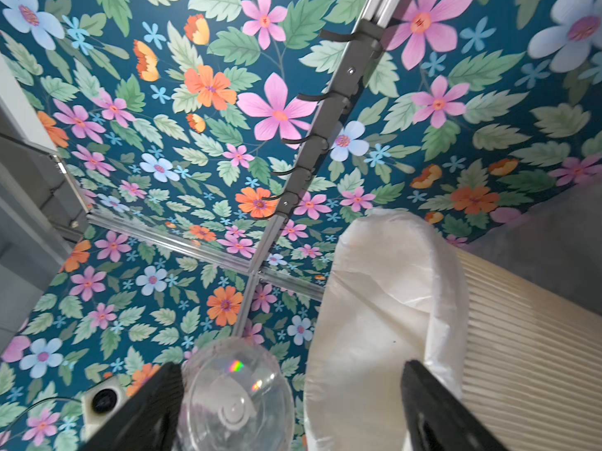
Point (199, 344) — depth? 81.5 cm from the camera.
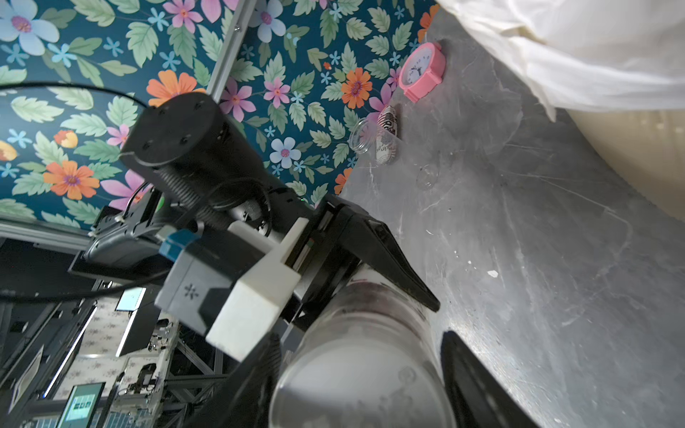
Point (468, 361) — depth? 7.5 cm from the camera.
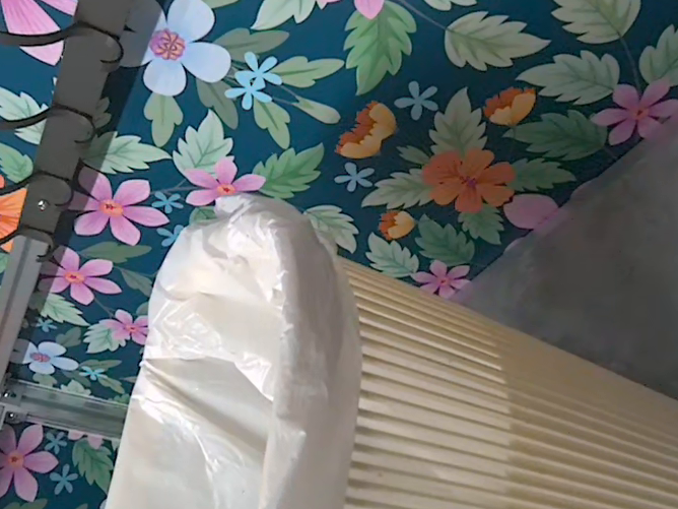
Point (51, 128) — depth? 47.7 cm from the camera.
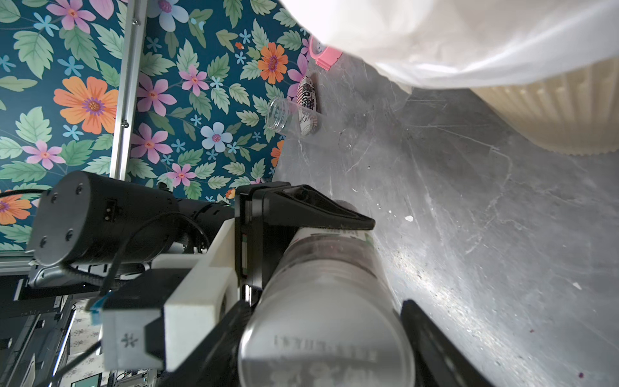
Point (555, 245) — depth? 21.9 cm from the camera.
